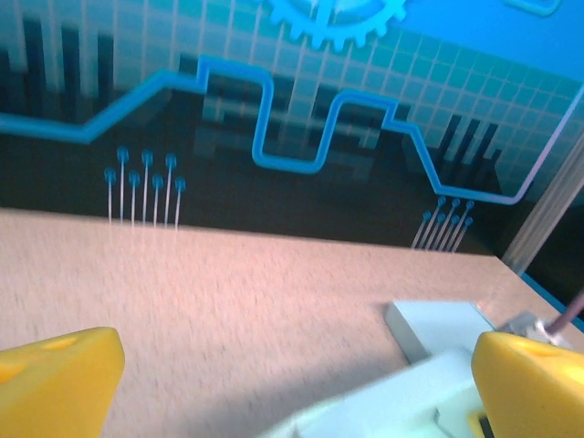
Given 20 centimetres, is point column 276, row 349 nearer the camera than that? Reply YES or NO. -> NO
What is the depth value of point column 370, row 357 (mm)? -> about 484 millimetres
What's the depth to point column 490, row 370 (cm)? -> about 8.6 centimetres
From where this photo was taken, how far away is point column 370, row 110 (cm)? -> about 61.5 centimetres
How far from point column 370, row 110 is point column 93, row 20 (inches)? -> about 17.1 inches
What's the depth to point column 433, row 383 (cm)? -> about 30.1 centimetres
